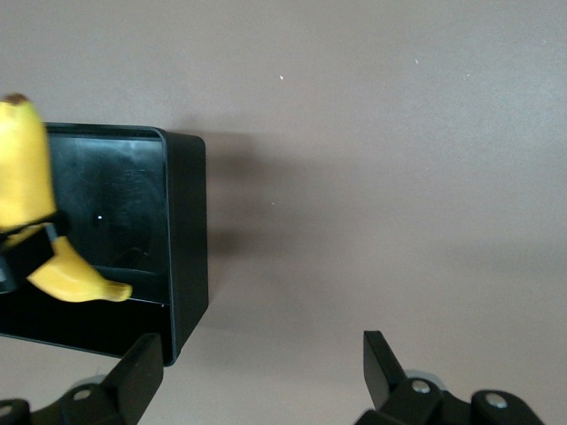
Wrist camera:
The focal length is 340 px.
lens-to-banana at (x=23, y=177) distance	24.6 cm.
closer to camera (point (x=172, y=228) vs point (x=419, y=285))	Point (x=172, y=228).
3D dist the box at (x=185, y=230) to the banana at (x=23, y=177)	14.1 cm.
